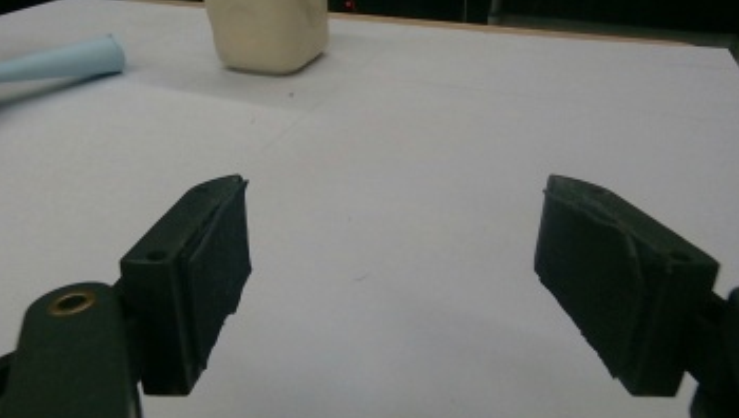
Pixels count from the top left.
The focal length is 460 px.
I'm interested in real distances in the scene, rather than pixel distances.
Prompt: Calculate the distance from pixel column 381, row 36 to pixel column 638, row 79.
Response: Just about 22.8 cm.

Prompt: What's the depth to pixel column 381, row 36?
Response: Pixel column 381, row 36 sits about 44.8 cm away.

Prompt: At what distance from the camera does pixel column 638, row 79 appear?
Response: 34.7 cm or so.

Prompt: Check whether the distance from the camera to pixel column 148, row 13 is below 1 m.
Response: Yes.

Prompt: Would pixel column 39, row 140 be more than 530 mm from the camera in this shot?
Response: No.

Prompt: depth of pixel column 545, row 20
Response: Its depth is about 159.4 cm.

